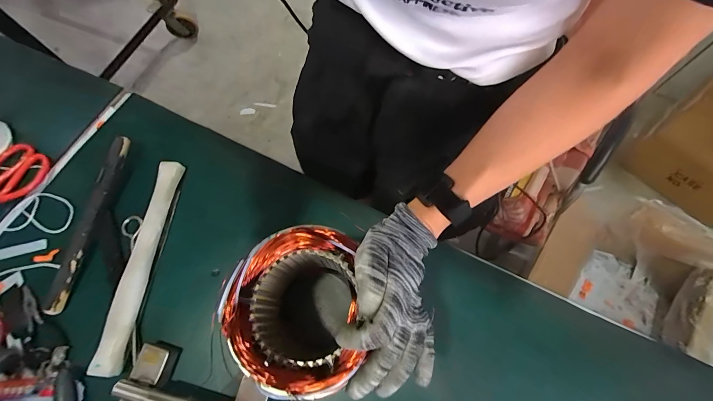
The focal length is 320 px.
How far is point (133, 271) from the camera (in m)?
0.44
